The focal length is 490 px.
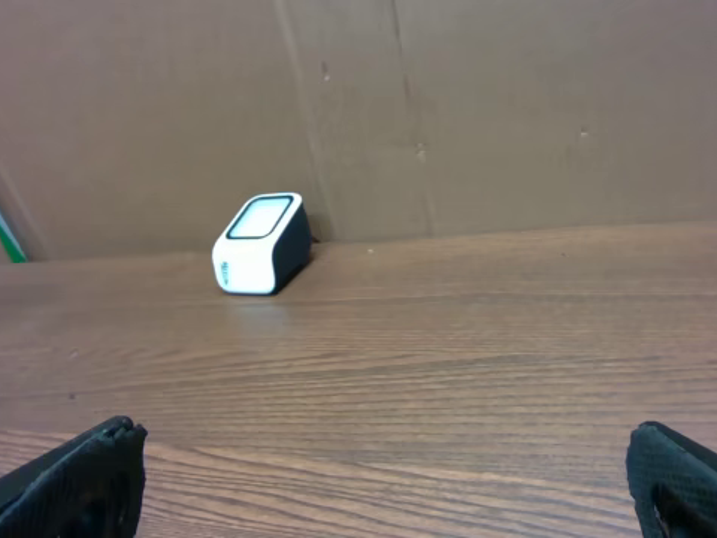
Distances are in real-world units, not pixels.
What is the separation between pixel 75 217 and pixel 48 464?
943mm

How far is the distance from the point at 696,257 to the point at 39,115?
94.0 cm

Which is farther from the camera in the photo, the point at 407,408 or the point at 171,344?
the point at 171,344

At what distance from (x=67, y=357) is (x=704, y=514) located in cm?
62.5

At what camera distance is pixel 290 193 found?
0.641m

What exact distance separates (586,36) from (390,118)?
9.12 inches

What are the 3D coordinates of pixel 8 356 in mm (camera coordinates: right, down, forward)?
(-409, 103, 600)

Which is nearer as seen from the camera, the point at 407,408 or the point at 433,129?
the point at 407,408

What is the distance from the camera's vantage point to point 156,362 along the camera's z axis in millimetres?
511

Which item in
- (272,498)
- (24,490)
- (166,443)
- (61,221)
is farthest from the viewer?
(61,221)

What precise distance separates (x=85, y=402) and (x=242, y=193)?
0.357 meters

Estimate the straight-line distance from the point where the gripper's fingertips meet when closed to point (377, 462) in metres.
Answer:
0.251

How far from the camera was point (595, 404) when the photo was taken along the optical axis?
0.324 meters

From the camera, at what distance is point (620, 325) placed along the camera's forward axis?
392 millimetres

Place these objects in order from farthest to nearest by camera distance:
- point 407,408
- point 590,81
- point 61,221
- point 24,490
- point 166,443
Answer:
1. point 61,221
2. point 590,81
3. point 166,443
4. point 407,408
5. point 24,490

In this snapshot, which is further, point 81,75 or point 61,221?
point 61,221

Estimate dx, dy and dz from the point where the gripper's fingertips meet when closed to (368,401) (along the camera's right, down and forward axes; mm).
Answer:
(1, 70, 288)

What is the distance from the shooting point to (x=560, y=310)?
1.416 feet

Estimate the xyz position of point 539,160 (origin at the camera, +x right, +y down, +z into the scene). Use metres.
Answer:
(0.213, -0.127, 0.552)

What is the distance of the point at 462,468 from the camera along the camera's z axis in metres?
0.305

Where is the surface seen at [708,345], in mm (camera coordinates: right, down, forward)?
(267, 59, 347)

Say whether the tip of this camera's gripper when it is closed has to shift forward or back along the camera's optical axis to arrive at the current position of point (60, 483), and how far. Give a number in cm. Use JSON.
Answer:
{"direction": "back", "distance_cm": 1.9}

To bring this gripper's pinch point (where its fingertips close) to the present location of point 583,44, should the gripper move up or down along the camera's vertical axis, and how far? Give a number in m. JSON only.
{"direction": "up", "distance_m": 0.267}

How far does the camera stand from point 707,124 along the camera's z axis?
0.474 m

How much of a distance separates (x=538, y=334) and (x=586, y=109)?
0.878 ft

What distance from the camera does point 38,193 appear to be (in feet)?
2.959

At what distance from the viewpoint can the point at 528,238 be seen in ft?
1.891
